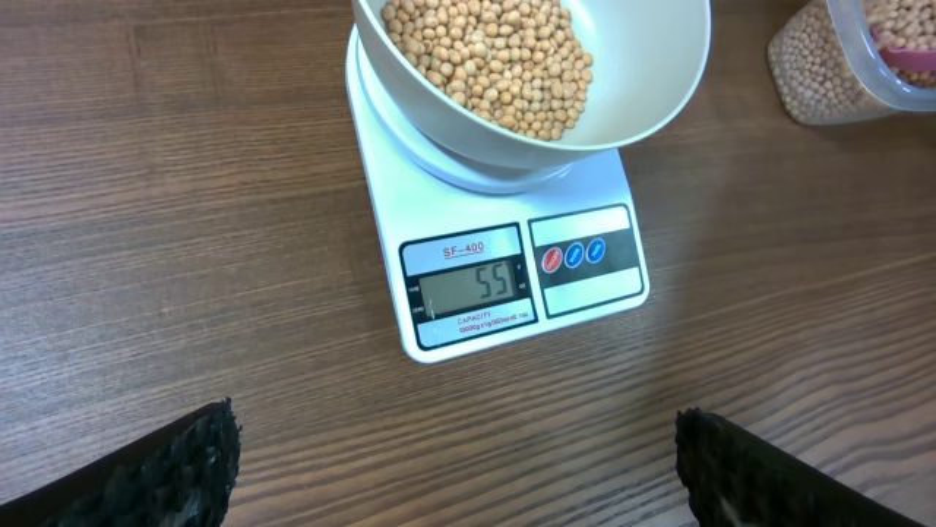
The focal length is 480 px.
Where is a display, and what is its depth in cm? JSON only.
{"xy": [459, 290], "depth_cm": 24.6}
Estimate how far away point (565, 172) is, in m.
0.272
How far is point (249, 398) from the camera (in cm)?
22.5
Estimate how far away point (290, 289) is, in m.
0.240
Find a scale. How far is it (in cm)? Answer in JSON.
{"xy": [515, 262], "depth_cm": 25.7}
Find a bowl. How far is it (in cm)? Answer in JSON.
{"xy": [645, 37], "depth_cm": 24.5}
